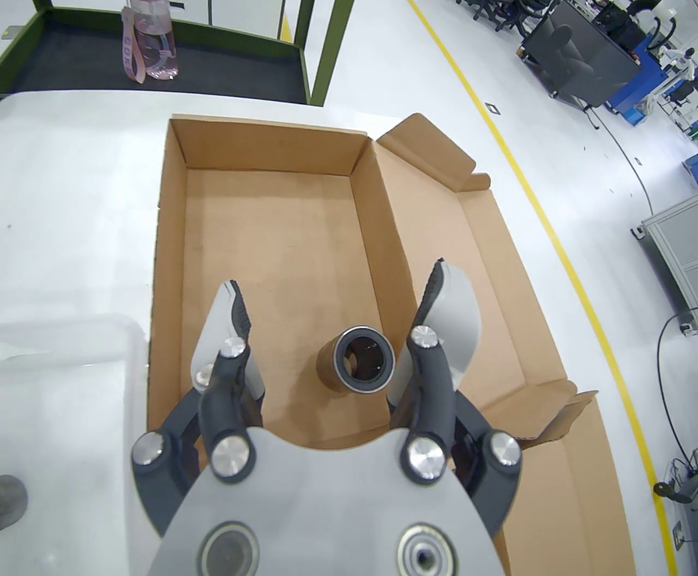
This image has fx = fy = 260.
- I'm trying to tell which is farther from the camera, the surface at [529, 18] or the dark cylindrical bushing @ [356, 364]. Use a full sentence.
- From the camera's viewpoint, the farther of the surface at [529, 18] and the dark cylindrical bushing @ [356, 364] is the surface at [529, 18].
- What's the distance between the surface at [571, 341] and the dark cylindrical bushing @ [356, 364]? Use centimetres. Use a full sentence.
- The Euclidean distance from the surface at [571, 341] to the dark cylindrical bushing @ [356, 364] measures 153 cm.
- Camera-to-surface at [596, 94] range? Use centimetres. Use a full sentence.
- The surface at [596, 94] appears at a camera distance of 260 cm.
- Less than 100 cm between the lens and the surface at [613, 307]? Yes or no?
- no
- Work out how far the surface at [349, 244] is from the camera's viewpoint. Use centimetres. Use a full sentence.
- The surface at [349, 244] has a depth from the camera of 32 cm.
